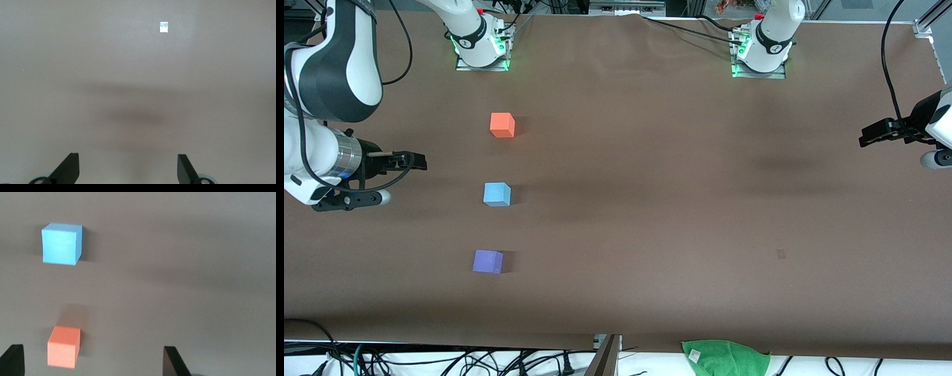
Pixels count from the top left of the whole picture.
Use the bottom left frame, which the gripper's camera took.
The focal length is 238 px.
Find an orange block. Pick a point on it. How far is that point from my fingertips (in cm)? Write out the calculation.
Where the fingertips would meet: pixel (96, 351), depth ≈ 16.4 cm
Orange block: pixel (64, 346), depth ≈ 50.1 cm
Ahead = object depth - fingertip depth = 50.1 - 16.4 = 33.7 cm
Right of the fingertips ≈ -8.9 cm
Down from the fingertips ≈ 11.4 cm
Distance = √(ahead² + right² + down²) = √(33.7² + (-8.9)² + 11.4²) = 36.7 cm
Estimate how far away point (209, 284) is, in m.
0.49
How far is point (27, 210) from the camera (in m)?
0.46
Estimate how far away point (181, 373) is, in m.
0.12
